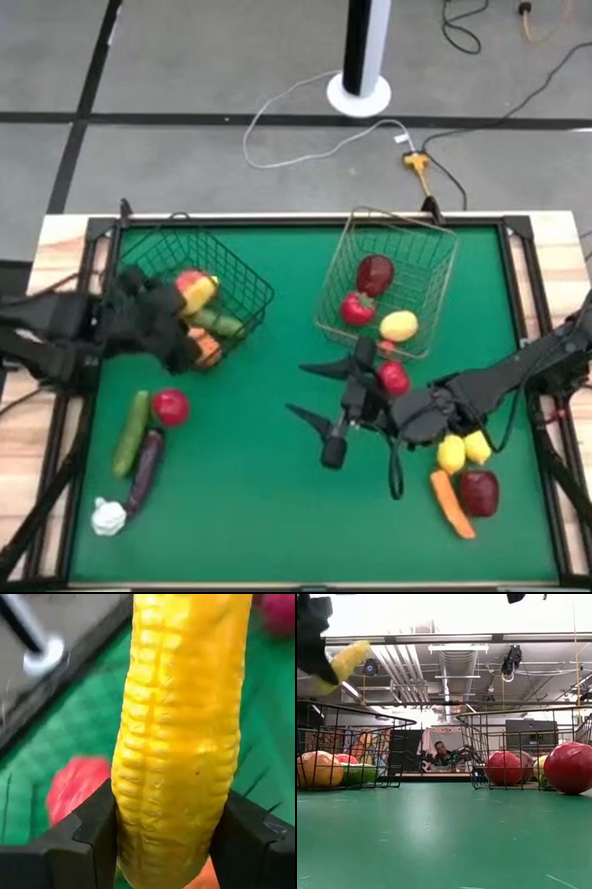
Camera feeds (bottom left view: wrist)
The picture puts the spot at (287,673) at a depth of 33.4 cm.
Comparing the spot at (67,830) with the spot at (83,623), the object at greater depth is the spot at (83,623).
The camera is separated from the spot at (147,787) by 7.5 cm.
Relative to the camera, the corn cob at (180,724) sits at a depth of 7.1 cm.
